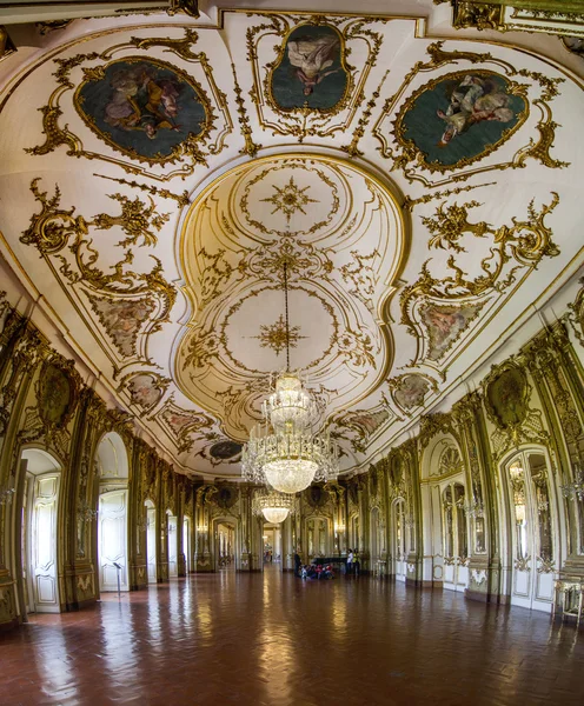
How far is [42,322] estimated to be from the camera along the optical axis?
10.5 metres

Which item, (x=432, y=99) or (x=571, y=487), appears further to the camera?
(x=571, y=487)

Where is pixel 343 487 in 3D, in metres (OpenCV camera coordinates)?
(2.65, 6.96, 29.20)

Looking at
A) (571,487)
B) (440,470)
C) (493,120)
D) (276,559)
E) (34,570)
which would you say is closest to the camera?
(493,120)

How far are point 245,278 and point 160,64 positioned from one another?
6.97 meters

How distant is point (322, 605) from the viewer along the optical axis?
1262 centimetres

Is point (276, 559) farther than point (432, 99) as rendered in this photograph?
Yes

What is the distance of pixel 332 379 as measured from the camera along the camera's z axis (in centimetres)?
1867

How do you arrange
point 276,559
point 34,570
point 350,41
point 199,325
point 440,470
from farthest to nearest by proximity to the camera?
point 276,559, point 440,470, point 199,325, point 34,570, point 350,41

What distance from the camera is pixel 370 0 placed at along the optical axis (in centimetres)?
564

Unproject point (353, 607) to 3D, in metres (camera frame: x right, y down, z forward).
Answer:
(1.33, 5.48, 12.15)

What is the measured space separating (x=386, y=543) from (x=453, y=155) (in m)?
17.7

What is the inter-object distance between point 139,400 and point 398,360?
7660mm

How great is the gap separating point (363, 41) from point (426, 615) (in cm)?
953

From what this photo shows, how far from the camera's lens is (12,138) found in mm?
7211

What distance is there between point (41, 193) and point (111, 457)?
10.9 meters

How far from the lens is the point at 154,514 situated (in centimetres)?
2155

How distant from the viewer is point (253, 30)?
631cm

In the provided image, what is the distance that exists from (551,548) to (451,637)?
175 inches

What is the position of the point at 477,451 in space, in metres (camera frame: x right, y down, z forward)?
(4.62, 2.45, 14.08)

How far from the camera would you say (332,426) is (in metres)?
22.6

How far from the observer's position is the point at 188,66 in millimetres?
6816

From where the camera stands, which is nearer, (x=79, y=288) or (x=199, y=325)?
(x=79, y=288)
